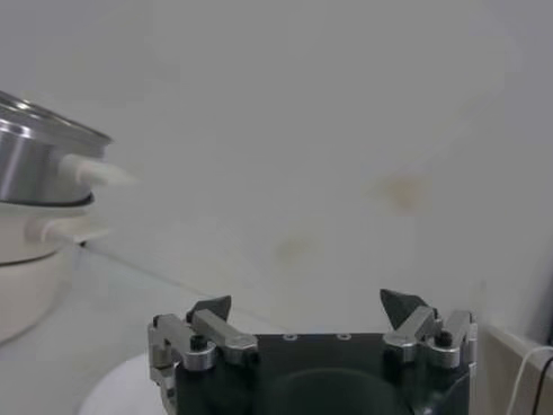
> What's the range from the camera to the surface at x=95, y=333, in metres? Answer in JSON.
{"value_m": 0.444}
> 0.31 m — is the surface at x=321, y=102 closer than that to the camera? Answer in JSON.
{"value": false}
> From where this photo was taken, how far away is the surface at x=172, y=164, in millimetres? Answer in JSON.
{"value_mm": 689}
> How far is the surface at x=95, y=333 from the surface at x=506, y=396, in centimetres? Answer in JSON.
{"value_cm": 63.4}
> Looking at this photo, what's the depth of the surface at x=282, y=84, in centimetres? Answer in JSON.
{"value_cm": 67.0}
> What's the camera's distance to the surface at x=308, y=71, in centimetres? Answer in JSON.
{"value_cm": 66.6}
